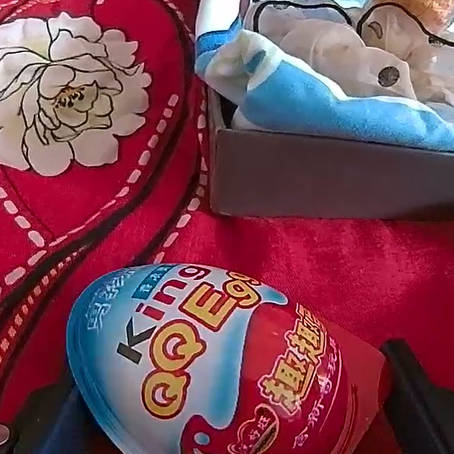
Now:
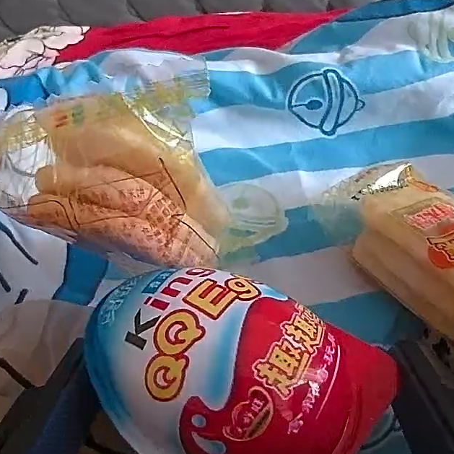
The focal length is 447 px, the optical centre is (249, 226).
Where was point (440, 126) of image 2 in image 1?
out of view
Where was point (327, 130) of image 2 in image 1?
hidden
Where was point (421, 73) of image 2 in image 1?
out of view
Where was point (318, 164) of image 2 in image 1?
hidden
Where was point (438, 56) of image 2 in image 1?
out of view
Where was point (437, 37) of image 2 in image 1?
out of view
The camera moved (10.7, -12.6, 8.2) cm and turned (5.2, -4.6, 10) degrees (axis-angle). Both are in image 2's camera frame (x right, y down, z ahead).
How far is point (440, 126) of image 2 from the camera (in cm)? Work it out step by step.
Match in image 1: out of view, so can't triangulate
Depth ≈ 20.4 cm
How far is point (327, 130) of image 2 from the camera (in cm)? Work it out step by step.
Match in image 1: hidden, so can't triangulate
Depth ≈ 21.2 cm
